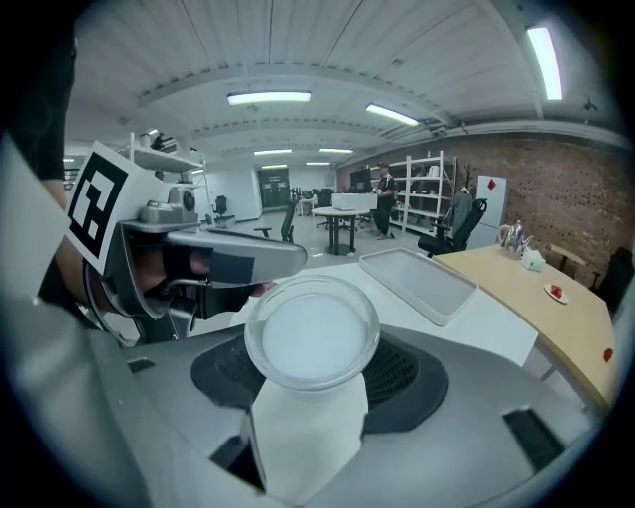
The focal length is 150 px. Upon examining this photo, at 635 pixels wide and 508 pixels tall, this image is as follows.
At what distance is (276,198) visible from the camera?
6.22 meters

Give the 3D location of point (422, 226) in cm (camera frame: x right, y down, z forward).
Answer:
(280.6, -63.1, 349.9)

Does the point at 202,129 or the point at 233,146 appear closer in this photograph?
the point at 202,129

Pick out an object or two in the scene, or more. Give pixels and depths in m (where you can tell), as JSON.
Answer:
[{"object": "cup", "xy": [311, 332]}, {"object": "tray", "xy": [417, 282], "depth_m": 0.443}]

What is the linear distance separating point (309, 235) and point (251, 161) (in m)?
4.49

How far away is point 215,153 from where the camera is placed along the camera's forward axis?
420.9cm

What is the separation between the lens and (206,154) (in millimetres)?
4081

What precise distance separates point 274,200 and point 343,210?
15.739 ft

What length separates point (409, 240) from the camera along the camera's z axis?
305.9 centimetres

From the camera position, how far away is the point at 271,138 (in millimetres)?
3857

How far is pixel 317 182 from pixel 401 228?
13.111 feet

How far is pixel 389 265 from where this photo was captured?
56.3cm

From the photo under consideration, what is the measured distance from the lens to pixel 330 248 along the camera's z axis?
9.178 feet

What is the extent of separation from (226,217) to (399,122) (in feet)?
22.79

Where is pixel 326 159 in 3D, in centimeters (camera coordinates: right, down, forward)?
(41.5, -389.5, 581.1)

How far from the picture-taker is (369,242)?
3054 mm

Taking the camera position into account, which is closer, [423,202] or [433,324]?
[433,324]

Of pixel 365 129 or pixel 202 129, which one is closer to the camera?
pixel 202 129
